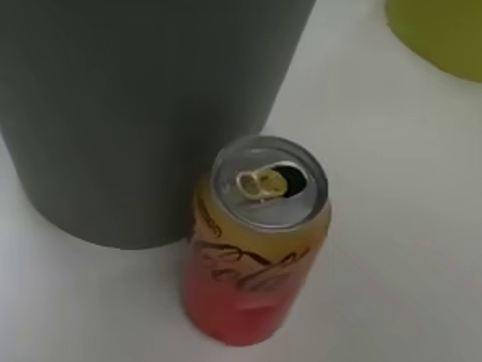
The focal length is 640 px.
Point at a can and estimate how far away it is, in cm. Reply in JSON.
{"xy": [258, 221], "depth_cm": 27.8}
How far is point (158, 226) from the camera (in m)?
0.381
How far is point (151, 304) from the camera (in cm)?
38.2
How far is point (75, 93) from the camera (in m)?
0.272
